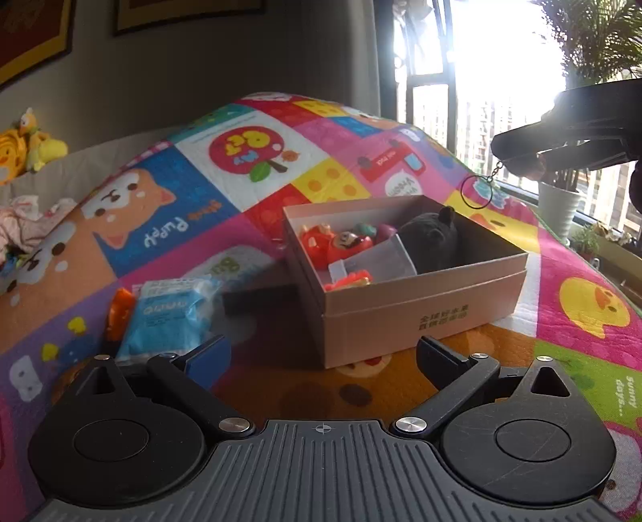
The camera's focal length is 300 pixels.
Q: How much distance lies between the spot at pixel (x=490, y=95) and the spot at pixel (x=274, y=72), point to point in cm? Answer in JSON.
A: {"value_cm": 205.3}
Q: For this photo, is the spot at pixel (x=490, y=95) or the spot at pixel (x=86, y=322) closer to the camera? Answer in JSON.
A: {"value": "spot at pixel (x=86, y=322)"}
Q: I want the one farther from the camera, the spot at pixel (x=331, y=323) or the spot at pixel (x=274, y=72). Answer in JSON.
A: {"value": "spot at pixel (x=274, y=72)"}
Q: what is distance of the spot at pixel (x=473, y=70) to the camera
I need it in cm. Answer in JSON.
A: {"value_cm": 206.0}
